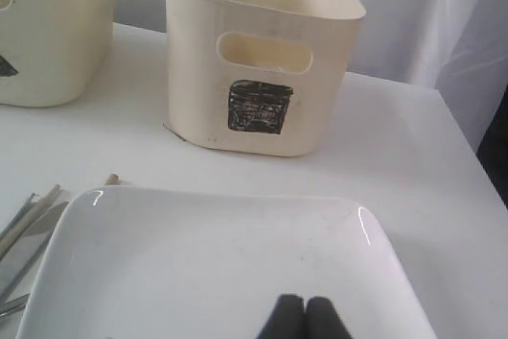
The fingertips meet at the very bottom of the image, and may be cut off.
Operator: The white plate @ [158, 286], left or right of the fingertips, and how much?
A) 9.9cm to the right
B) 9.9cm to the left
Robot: B
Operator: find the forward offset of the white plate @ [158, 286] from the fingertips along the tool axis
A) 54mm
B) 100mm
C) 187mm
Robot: C
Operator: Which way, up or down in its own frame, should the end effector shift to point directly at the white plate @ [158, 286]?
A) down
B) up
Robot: A
